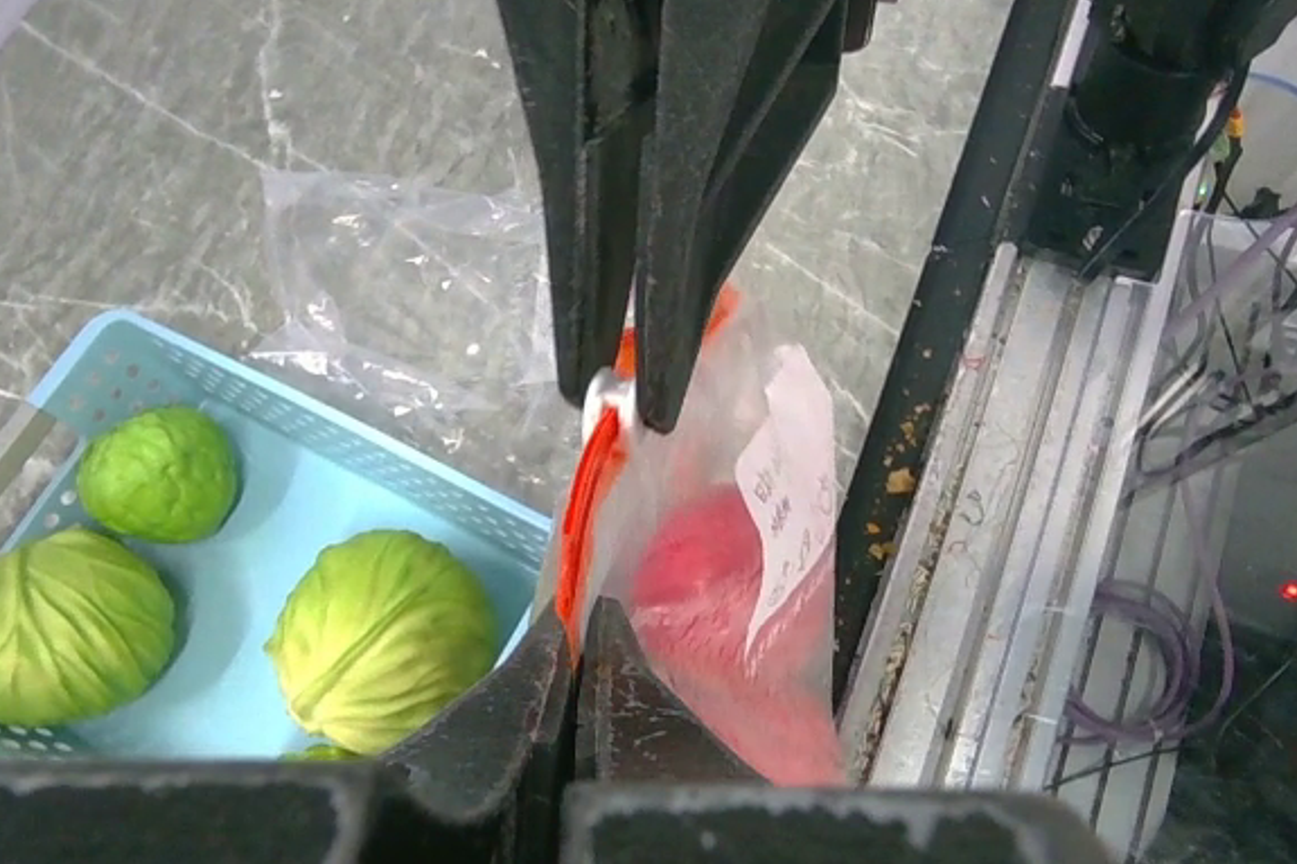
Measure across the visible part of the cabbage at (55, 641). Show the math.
Physical size ≈ 8.6 cm
Opposite edges: (16, 548), (88, 716)
Apparent size = √((88 - 16)² + (716 - 548)²) = 183 px
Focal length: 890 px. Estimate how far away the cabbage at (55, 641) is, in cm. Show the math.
Depth = focal length · physical size / apparent size = 890 · 8.6 / 183 = 41.8 cm
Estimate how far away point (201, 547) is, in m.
0.480
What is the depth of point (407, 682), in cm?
36.2
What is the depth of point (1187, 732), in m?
0.808
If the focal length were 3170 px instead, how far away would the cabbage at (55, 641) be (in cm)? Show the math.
Depth = focal length · physical size / apparent size = 3170 · 8.6 / 183 = 149.0 cm
